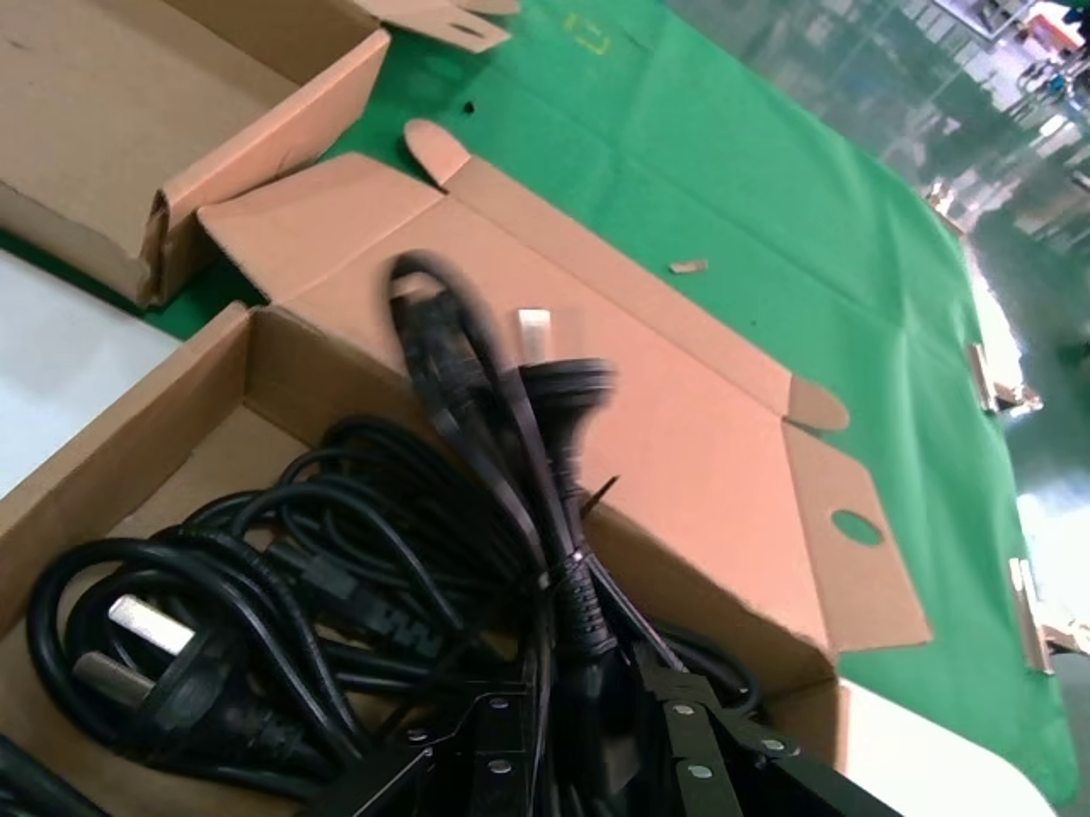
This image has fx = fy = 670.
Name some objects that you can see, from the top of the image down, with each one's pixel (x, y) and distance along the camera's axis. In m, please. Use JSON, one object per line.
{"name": "open cardboard box", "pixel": [123, 119], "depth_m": 0.292}
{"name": "open cardboard box", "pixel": [724, 519], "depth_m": 0.270}

